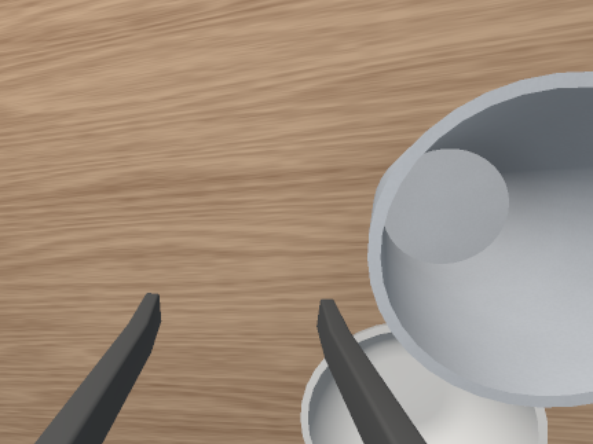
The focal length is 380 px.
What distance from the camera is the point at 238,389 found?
18.7 cm

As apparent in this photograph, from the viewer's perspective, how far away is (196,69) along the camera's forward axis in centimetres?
16.1

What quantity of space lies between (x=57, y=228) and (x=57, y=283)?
3.0cm

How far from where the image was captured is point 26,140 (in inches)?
6.71

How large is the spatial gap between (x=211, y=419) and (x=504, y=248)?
0.158 m

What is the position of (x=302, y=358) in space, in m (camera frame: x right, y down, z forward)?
(0.002, 0.066, 0.182)

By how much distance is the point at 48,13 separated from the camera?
16.0 centimetres

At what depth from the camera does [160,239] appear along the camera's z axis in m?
0.176

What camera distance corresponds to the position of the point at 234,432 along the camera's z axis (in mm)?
192

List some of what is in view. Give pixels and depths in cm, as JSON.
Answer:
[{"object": "cup", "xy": [538, 241], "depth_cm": 14.4}, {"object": "bowl", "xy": [447, 419], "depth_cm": 17.9}]

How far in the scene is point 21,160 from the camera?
6.79 inches

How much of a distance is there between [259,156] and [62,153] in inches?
3.87

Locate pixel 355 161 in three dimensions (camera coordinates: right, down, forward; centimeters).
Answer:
(2.4, -2.5, 16.5)

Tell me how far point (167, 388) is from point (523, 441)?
157 millimetres

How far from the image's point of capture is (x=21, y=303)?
18.7cm
